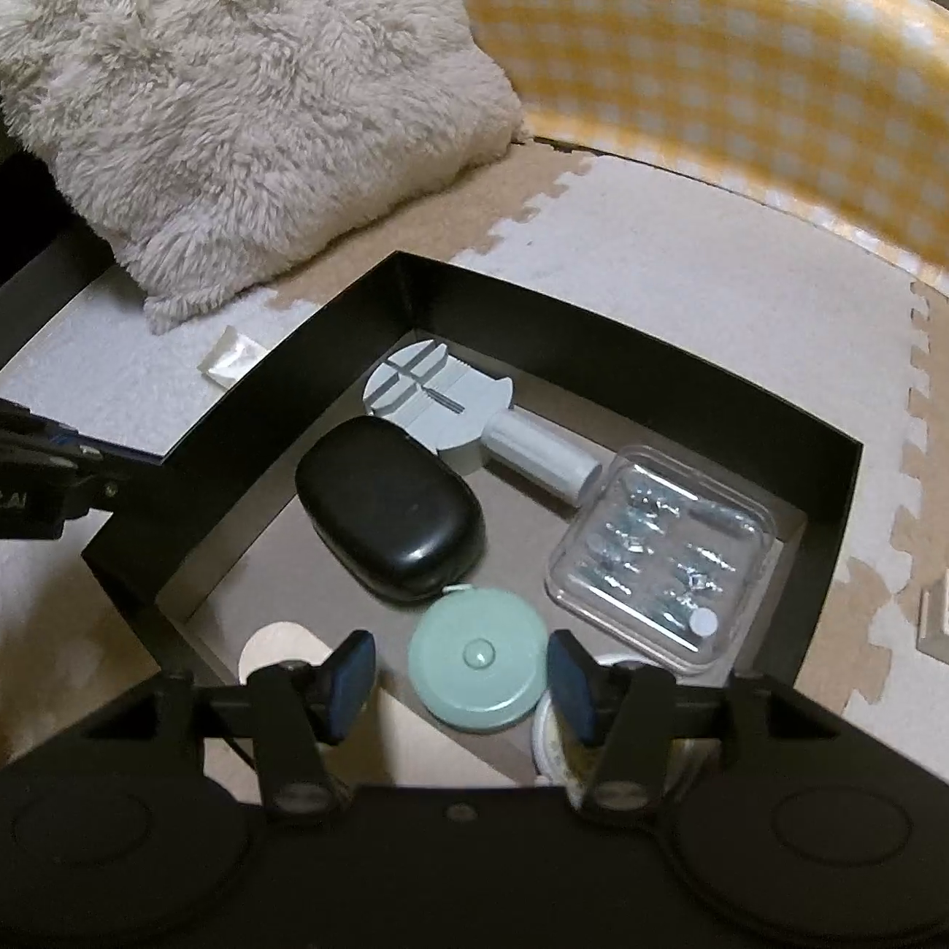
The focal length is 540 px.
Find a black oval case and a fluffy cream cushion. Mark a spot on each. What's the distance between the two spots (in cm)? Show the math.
Black oval case: pixel (388, 507), depth ≈ 18.8 cm
Fluffy cream cushion: pixel (250, 131), depth ≈ 24.8 cm
Offset in the image plane ≈ 24.6 cm
Depth offset = 24.8 − 18.8 = 6.0 cm
Total distance = √(offset in the image plane² + depth offset²) = √(24.6² + 6.0²) = 25.3 cm
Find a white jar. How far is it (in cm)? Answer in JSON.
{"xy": [554, 739], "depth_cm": 15.4}
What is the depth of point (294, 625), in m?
0.184
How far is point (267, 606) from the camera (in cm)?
20.6
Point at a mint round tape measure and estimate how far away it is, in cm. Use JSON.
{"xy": [476, 668], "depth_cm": 17.3}
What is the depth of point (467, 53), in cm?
30.7
